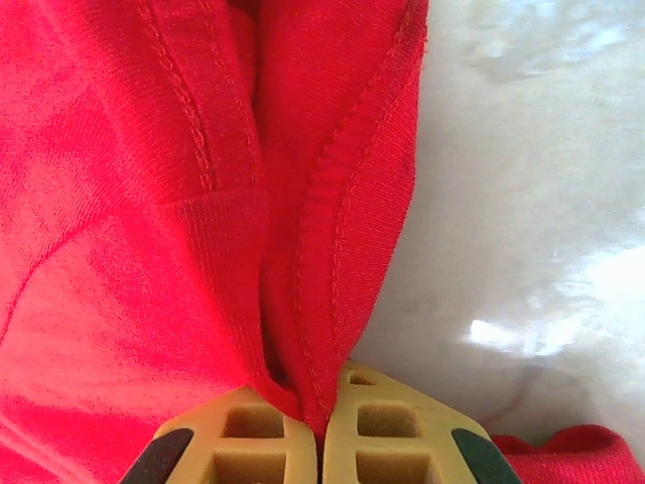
### Looking at this photo, what's the depth of the surface at (345, 203)? Answer in a sentence.
It's roughly 0.073 meters from the lens.

### Looking at this photo, what's the depth of the surface at (169, 303)? Answer in a sentence.
It's roughly 0.113 meters from the lens.

### Looking at this photo, what's the depth of the surface at (481, 194)? Answer in a sentence.
It's roughly 0.090 meters from the lens.

### Looking at this photo, what's the depth of the surface at (51, 72)? Answer in a sentence.
It's roughly 0.105 meters from the lens.

### Looking at this photo, what's the depth of the surface at (31, 286)? Answer in a sentence.
It's roughly 0.130 meters from the lens.

### Looking at this photo, what's the depth of the surface at (345, 250)? Answer in a sentence.
It's roughly 0.074 meters from the lens.

### depth from camera for the surface at (321, 119)
Tell me briefly.
0.072 meters.

